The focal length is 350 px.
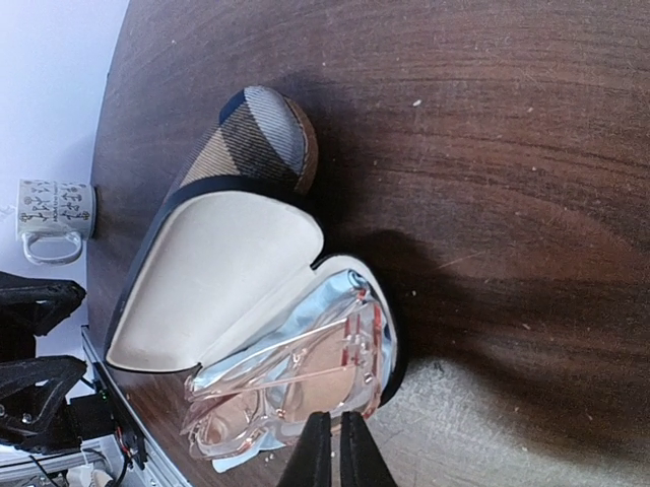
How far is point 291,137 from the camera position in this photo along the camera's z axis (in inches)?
4.92

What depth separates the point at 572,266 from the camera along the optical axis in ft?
0.288

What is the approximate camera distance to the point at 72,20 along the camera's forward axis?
0.389 metres

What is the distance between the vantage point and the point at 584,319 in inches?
3.33

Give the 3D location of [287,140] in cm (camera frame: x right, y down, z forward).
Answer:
(-1.6, -3.8, 12.4)

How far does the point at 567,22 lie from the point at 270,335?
0.173 m

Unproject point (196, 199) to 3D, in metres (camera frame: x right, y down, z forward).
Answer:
(-0.039, -0.012, 0.096)

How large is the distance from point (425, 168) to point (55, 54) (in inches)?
24.69

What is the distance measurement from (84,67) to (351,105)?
1.860 ft

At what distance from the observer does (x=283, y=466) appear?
169mm

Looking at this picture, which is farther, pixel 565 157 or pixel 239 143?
pixel 239 143

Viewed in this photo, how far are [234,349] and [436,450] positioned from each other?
10.9 cm

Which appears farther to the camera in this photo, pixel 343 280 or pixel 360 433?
pixel 343 280

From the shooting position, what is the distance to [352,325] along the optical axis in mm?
121

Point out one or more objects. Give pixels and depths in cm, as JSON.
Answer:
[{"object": "patterned mug", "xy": [55, 218], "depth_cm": 35.6}]

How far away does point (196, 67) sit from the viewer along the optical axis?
22.8cm

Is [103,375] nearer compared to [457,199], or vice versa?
[457,199]

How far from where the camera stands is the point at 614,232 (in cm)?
7.9
